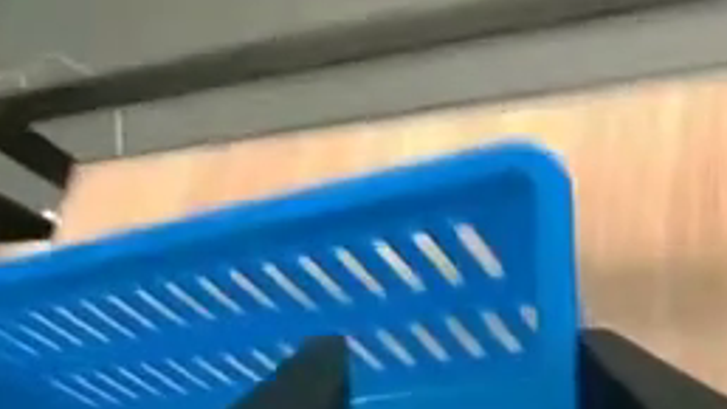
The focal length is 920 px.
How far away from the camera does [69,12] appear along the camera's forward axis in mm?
2121

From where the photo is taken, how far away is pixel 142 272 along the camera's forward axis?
0.164m

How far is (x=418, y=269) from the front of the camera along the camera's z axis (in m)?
0.150

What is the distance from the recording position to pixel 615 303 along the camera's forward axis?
0.175 m

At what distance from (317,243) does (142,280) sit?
37 mm

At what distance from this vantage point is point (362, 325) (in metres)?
0.164

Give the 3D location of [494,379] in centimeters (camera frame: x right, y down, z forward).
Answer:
(2.4, 3.2, 16.8)

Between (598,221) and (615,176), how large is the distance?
1.1 cm

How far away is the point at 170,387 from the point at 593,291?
0.088 meters

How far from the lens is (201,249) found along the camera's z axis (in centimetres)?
15.7

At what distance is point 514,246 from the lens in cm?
14.1

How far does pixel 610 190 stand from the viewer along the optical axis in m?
0.186

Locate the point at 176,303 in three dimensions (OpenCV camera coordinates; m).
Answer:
(-0.034, 0.018, 0.169)

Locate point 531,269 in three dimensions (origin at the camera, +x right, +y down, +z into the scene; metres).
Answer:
(0.027, 0.010, 0.144)

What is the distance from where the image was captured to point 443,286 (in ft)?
0.497
